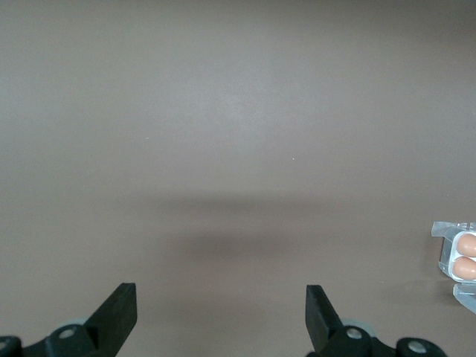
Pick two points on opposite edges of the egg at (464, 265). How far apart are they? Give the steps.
Actual span ≈ 4.1 cm
Edge pixels: (464, 256), (464, 279)
Span in pixels = 279 − 256 = 23 px
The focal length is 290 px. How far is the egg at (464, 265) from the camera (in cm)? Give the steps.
Depth = focal length × actual span / span in pixels = 290 × 4.1 / 23 = 51.7 cm
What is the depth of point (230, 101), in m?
0.53
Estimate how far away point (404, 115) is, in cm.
53.3
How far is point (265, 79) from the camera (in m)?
0.52
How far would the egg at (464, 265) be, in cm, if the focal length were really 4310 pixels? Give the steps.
Depth = focal length × actual span / span in pixels = 4310 × 4.1 / 23 = 768.3 cm
